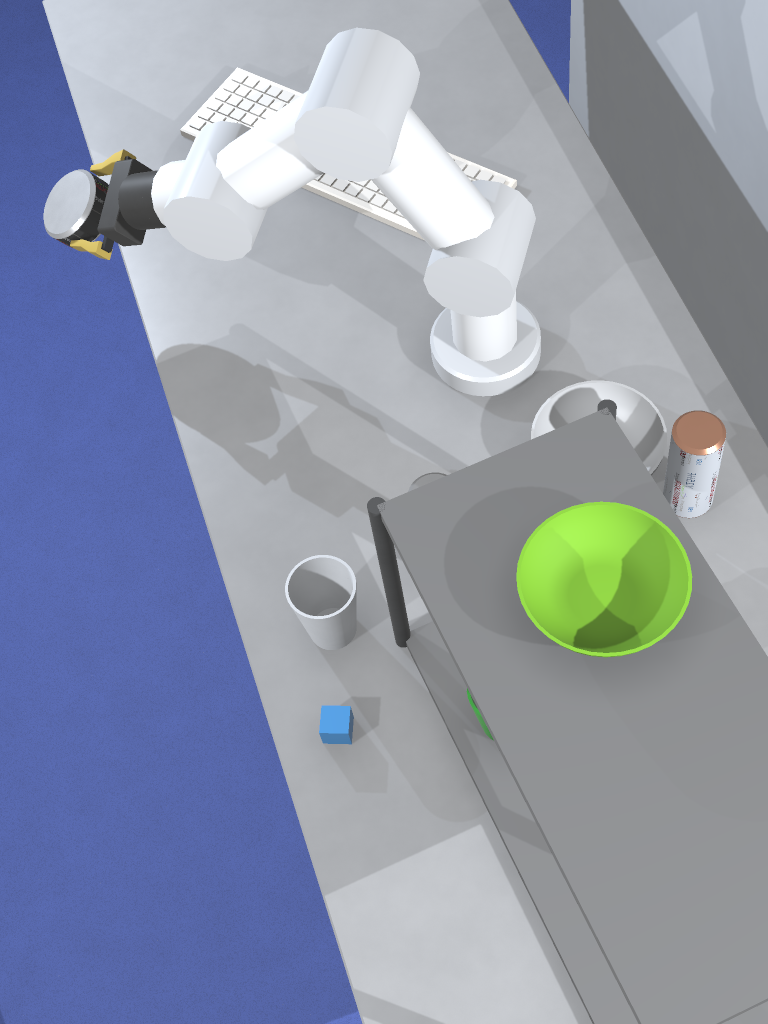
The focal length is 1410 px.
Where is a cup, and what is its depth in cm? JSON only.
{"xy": [323, 596], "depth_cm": 146.9}
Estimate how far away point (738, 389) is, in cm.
220.2
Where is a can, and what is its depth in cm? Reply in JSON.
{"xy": [75, 207], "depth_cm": 158.6}
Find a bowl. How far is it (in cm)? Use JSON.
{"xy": [604, 579], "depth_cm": 116.5}
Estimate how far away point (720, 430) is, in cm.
140.0
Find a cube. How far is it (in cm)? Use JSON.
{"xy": [336, 724], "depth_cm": 139.5}
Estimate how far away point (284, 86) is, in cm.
187.2
